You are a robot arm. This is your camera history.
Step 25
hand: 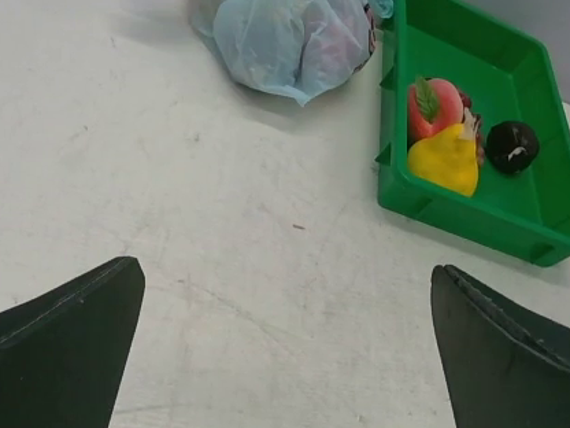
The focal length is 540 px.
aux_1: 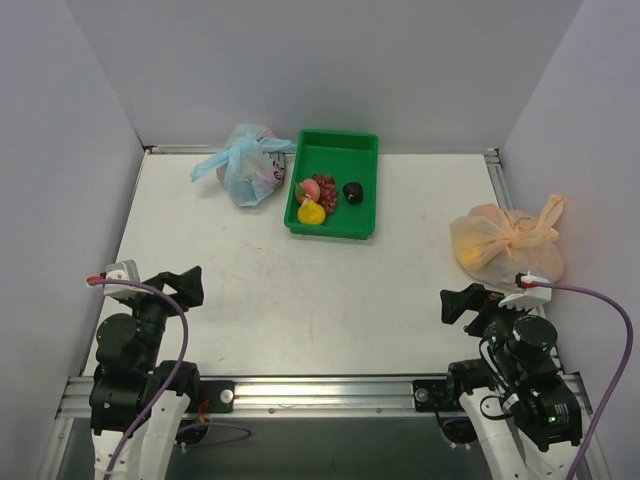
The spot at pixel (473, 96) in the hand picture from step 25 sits 0.719 m from the camera.
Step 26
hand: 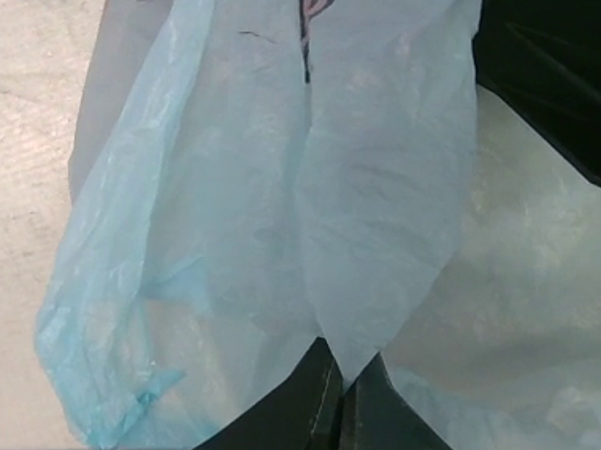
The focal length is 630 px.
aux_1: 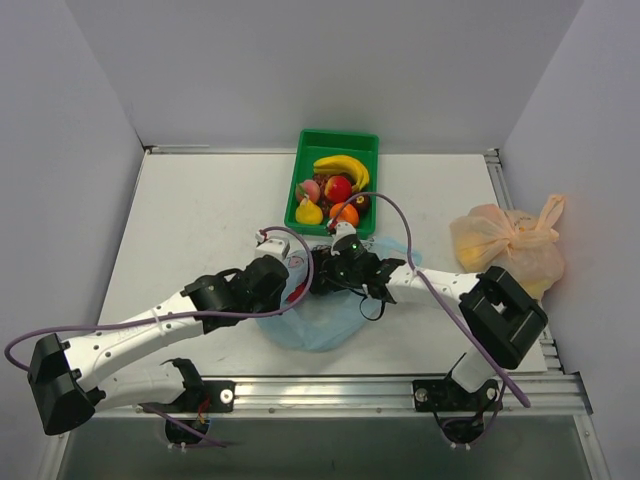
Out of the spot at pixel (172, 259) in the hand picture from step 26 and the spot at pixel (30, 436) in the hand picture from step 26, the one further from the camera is the spot at pixel (30, 436) in the hand picture from step 26.
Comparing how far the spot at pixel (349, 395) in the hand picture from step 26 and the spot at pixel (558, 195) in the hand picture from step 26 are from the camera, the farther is the spot at pixel (558, 195) in the hand picture from step 26.
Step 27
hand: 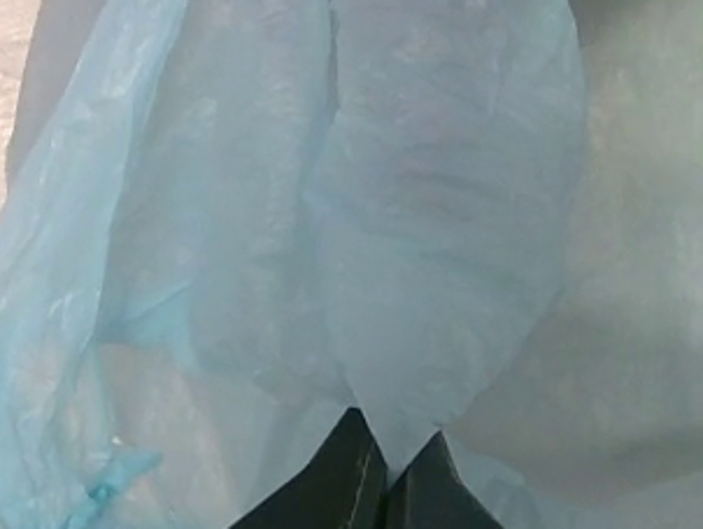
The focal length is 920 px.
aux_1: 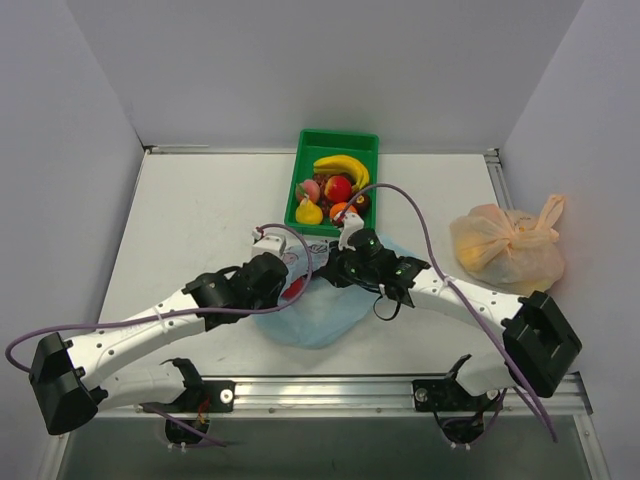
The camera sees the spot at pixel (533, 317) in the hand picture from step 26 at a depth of 0.275 m.
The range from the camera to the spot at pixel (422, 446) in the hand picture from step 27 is 0.118 m.
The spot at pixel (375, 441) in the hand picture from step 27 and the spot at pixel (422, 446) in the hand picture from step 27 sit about 0.006 m from each other.
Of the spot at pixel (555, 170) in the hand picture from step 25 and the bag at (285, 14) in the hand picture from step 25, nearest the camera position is the bag at (285, 14) in the hand picture from step 25.
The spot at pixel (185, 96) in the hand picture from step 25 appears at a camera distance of 0.522 m.
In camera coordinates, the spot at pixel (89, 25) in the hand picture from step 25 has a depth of 0.525 m.
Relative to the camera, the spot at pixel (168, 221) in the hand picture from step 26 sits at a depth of 0.207 m.
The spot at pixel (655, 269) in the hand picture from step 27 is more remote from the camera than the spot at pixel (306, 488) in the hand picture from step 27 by 0.173 m.
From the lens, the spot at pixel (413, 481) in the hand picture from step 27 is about 0.104 m away.
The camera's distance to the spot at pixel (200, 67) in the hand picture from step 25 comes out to 0.551 m.
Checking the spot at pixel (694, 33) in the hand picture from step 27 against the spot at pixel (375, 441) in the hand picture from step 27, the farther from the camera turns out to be the spot at pixel (694, 33) in the hand picture from step 27.
